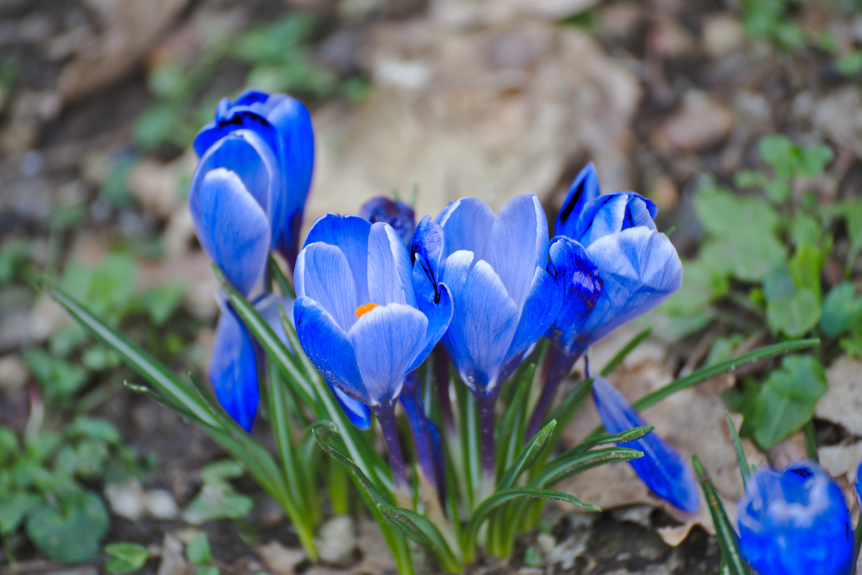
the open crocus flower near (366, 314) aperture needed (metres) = 0.040
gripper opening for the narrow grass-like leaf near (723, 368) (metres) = 0.003
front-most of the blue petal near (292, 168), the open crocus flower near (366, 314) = open crocus flower
